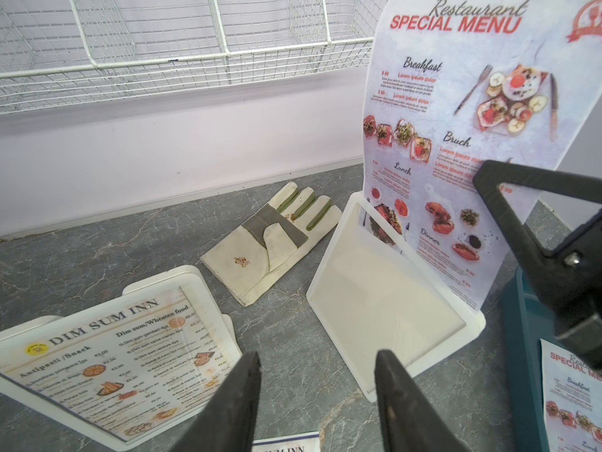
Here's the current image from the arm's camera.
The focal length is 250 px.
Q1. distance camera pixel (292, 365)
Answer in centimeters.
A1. 37.5

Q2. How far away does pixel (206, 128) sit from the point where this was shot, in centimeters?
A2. 49.0

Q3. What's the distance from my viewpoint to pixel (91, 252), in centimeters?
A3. 48.5

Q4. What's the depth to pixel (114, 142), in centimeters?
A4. 46.2

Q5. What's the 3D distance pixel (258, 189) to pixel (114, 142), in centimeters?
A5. 26.6

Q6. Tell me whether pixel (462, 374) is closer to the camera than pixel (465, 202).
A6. No

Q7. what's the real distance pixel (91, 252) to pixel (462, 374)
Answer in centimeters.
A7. 65.3

